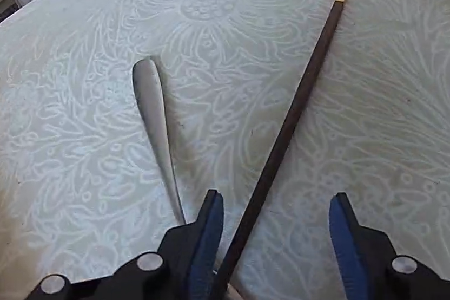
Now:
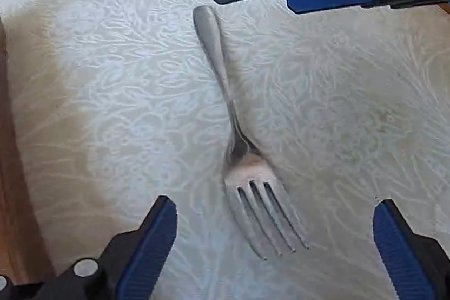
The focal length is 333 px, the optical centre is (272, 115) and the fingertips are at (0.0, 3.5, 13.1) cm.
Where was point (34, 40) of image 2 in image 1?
out of view
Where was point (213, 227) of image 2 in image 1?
out of view
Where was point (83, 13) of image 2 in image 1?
[17, 102]
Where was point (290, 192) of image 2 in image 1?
out of view
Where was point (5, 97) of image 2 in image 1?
out of view
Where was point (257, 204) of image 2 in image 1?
out of view
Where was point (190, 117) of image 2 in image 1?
[144, 242]
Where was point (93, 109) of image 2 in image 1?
[40, 244]
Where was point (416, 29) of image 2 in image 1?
[419, 18]
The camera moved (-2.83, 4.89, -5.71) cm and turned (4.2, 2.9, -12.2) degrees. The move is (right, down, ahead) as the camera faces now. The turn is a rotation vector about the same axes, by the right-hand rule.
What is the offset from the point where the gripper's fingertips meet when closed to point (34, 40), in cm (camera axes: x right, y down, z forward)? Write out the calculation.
In image 1: out of view, so can't triangulate
Depth by eye ≈ 20.7 cm
Right of the camera ≈ -18.6 cm
Down from the camera ≈ -5.8 cm
Offset = (right, down, depth) - fingertips = (-18.6, -5.8, 20.7) - (0.0, 3.5, 13.1) = (-18.6, -9.3, 7.6) cm
Would closing now pinch that exact spot? no
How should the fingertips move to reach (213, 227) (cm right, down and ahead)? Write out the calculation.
In image 1: out of view, so can't triangulate
Depth by eye ≈ 13.9 cm
Right of the camera ≈ -2.6 cm
Down from the camera ≈ 4.9 cm
Offset = (right, down, depth) - fingertips = (-2.6, 4.9, 13.9) - (0.0, 3.5, 13.1) = (-2.6, 1.4, 0.8) cm
Would closing now pinch that exact spot? maybe
